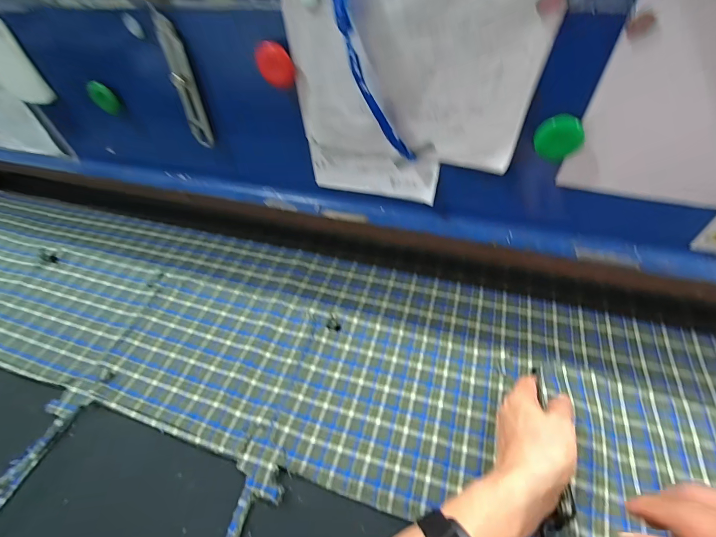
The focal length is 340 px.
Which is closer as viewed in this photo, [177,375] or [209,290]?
[177,375]

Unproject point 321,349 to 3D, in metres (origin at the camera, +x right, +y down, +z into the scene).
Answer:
(-0.048, 0.107, 0.450)

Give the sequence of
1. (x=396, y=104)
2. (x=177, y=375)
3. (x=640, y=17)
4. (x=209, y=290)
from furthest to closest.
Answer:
1. (x=209, y=290)
2. (x=177, y=375)
3. (x=396, y=104)
4. (x=640, y=17)

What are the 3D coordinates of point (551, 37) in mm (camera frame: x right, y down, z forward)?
(149, -178, 265)

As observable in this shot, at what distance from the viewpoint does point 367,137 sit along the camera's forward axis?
377 millimetres

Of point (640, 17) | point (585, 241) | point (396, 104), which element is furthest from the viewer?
point (585, 241)

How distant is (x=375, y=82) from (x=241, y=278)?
354 mm

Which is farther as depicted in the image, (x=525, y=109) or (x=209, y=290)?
(x=209, y=290)

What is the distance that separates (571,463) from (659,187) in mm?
265

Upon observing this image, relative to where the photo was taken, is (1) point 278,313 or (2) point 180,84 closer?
(2) point 180,84

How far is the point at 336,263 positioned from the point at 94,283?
1.327ft

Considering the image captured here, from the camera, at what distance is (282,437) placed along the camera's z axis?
382 mm

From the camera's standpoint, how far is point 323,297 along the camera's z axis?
506 mm

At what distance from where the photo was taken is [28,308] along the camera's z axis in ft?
1.77

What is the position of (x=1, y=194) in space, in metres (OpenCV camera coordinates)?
(-0.776, -0.162, 0.747)

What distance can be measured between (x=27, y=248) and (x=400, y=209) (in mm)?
695

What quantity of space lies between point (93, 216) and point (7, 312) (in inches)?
8.93

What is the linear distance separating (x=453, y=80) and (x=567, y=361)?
343mm

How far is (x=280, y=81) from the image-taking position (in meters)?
0.35

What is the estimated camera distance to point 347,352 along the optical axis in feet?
1.47

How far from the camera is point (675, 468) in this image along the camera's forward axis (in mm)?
340

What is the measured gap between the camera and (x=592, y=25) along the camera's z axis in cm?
25.3

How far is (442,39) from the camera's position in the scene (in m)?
0.29
